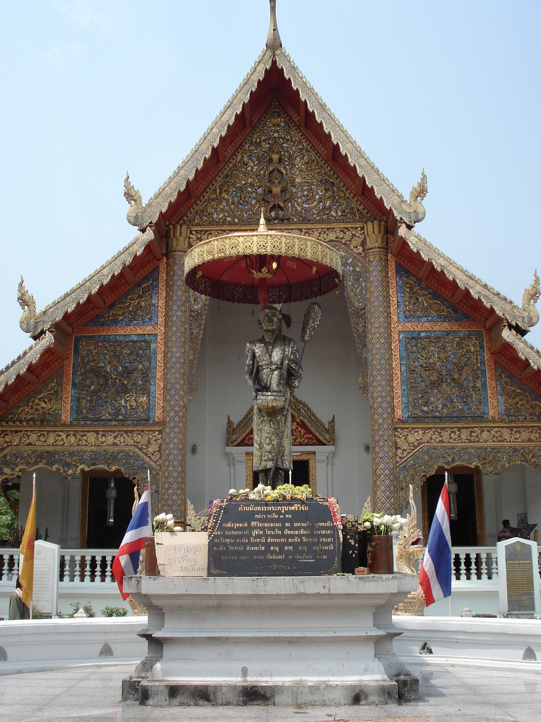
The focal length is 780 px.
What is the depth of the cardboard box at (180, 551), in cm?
489.5
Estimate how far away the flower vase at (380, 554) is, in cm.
492.2
